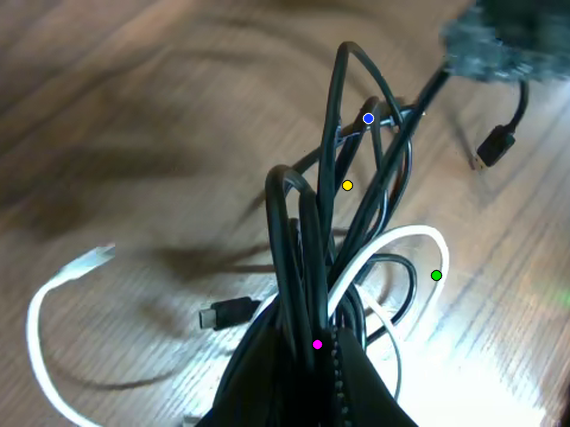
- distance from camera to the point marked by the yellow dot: 9.4 inches.
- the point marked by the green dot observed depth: 10.1 inches.
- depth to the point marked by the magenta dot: 3.3 inches.
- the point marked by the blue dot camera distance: 9.3 inches.
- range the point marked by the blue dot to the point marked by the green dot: 4.6 inches.
